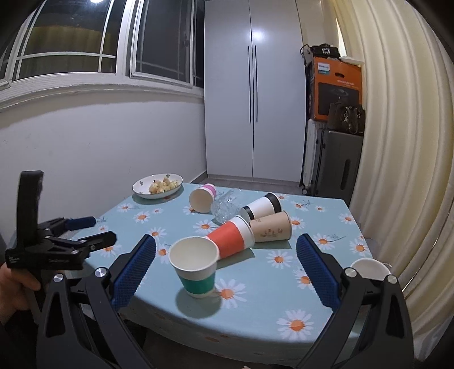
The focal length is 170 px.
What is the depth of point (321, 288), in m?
0.069
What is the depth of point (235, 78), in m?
1.450
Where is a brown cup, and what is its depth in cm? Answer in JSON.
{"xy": [275, 227], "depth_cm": 35.8}
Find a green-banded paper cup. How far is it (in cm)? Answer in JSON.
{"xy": [194, 257], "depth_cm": 26.9}
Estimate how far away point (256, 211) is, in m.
0.422
